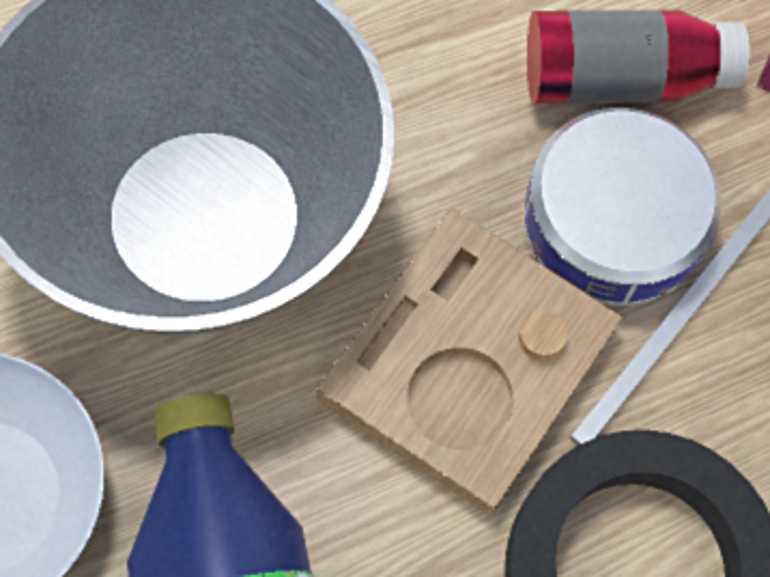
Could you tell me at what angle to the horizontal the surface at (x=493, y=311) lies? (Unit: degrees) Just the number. 0
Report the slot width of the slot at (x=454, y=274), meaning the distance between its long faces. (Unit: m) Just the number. 0.009
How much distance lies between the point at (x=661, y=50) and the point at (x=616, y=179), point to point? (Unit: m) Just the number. 0.067
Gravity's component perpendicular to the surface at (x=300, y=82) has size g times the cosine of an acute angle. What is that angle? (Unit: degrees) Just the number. 62
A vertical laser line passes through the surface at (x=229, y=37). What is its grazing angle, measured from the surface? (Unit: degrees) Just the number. 26
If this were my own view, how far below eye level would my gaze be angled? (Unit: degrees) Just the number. 69
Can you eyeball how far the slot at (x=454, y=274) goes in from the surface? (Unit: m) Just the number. 0.011
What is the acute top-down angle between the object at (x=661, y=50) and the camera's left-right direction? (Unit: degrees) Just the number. 2
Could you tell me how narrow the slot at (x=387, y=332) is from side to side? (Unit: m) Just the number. 0.007
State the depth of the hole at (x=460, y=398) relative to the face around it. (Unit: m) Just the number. 0.009
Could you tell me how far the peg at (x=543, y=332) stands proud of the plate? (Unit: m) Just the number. 0.008
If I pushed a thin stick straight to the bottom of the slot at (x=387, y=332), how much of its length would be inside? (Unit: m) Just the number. 0.006
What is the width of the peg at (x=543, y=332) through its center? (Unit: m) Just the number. 0.020
